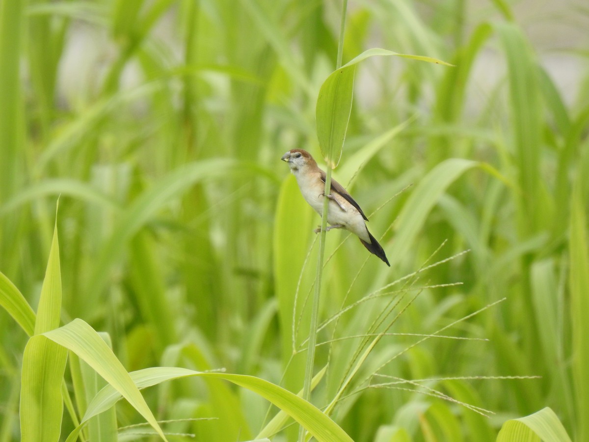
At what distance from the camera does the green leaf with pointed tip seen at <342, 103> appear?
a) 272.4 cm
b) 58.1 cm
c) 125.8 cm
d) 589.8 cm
b
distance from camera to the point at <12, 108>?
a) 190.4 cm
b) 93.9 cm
b
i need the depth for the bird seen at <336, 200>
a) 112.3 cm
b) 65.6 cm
b
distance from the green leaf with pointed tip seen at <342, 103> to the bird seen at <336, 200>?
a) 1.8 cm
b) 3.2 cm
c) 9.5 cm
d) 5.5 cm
c
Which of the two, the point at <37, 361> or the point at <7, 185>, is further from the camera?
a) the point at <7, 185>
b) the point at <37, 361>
a
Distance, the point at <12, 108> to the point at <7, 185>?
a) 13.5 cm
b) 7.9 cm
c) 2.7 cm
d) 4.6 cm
b
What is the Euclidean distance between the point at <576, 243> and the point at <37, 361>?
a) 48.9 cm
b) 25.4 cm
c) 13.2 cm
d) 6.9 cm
a
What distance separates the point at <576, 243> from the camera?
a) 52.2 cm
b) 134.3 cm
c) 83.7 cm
c
